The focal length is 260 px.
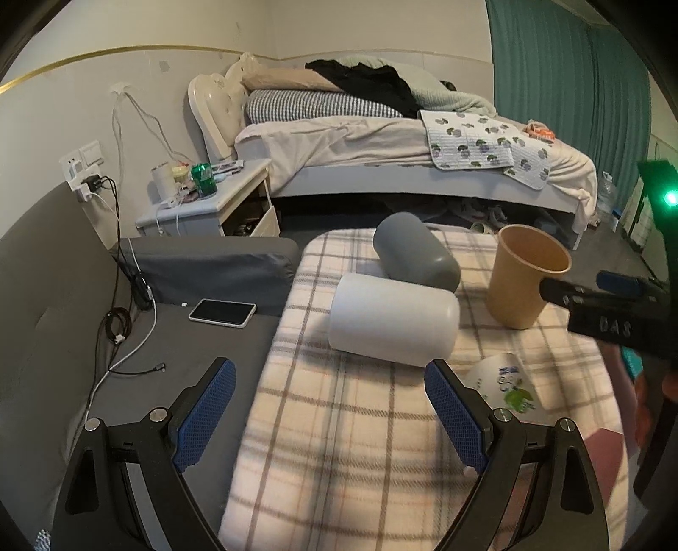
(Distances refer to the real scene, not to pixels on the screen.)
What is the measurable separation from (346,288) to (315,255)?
0.168 metres

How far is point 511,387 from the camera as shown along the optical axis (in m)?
0.136

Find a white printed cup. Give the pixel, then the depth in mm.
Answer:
(504, 388), 138 mm

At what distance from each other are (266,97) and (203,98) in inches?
14.36

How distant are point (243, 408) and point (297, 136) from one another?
1.077 meters

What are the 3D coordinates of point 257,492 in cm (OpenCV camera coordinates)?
(-5.5, 15.4, 15.0)

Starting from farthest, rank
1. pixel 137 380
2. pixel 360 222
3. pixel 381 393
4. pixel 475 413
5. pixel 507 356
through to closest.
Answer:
1. pixel 360 222
2. pixel 137 380
3. pixel 381 393
4. pixel 507 356
5. pixel 475 413

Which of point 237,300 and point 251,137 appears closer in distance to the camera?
point 237,300

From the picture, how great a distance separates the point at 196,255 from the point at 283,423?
46.7 cm

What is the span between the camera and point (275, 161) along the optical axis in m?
1.072

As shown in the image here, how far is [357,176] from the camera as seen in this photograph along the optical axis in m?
1.072

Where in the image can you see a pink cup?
(604,445)

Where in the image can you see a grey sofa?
(64, 297)

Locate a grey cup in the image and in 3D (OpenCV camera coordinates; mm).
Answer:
(415, 252), at (87, -38, 251)

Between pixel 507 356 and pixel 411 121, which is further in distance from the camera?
pixel 411 121

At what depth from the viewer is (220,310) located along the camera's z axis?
22.47 inches

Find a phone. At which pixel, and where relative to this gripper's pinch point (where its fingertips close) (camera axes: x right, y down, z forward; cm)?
[223,313], offset (-24.4, 1.7, 43.5)

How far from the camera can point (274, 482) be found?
15.8 centimetres

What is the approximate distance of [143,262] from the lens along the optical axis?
553 mm

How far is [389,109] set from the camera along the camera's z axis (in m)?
0.992

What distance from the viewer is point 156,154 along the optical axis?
77.3cm

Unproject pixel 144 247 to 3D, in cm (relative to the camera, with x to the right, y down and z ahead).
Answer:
(-49.3, -11.5, 56.5)
